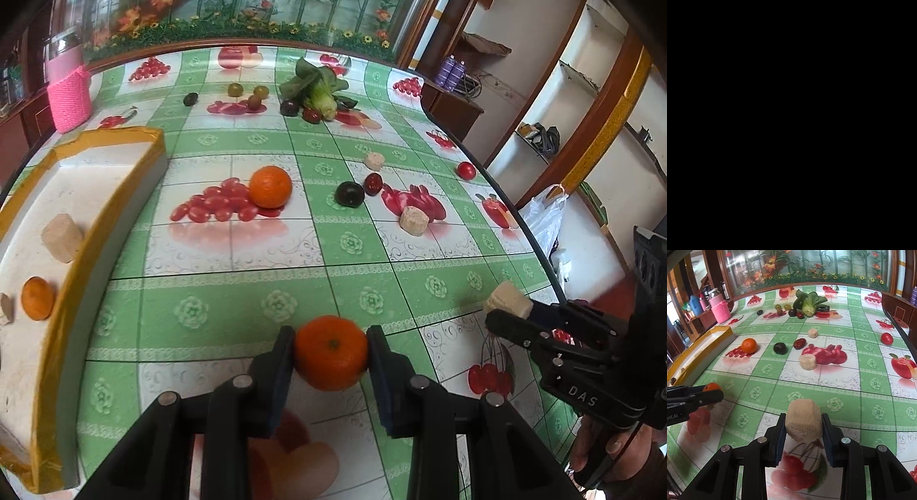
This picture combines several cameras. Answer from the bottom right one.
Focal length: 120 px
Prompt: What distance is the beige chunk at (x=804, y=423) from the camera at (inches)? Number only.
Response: 3.9

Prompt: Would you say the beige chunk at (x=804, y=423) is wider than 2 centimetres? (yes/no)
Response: Yes

